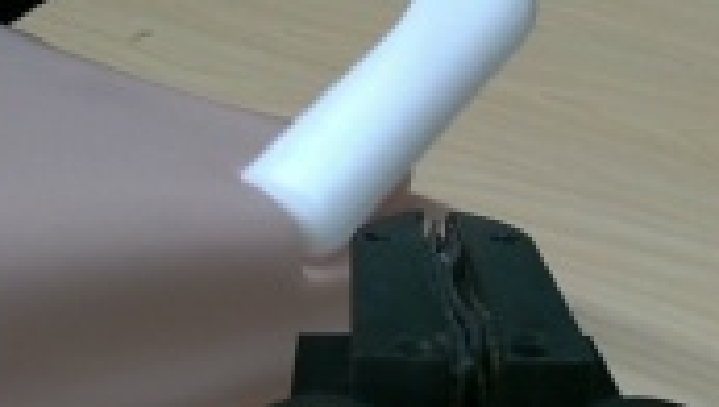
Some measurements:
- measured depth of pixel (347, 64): 52 cm
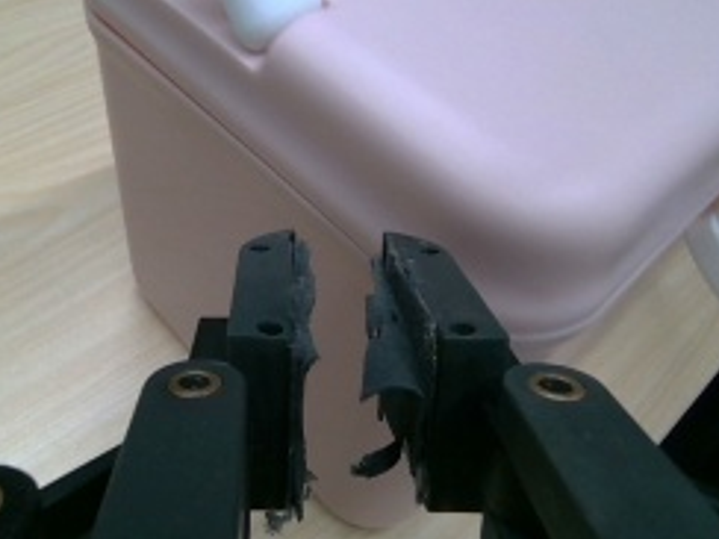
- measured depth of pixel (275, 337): 8 cm
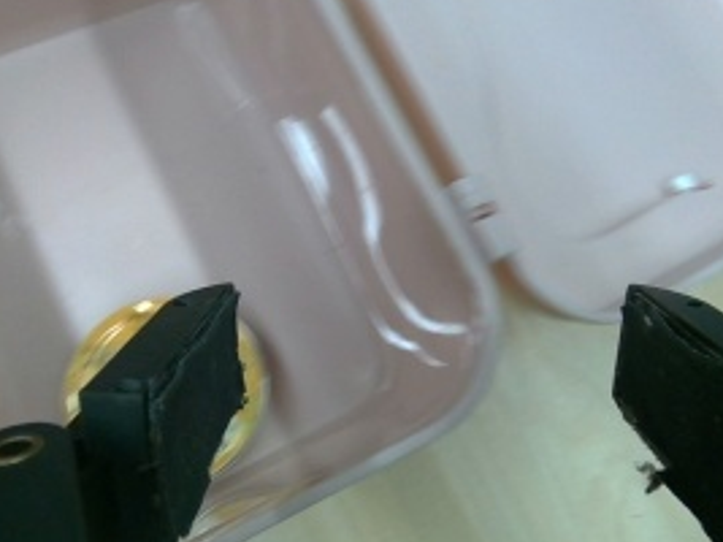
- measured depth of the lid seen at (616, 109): 18 cm
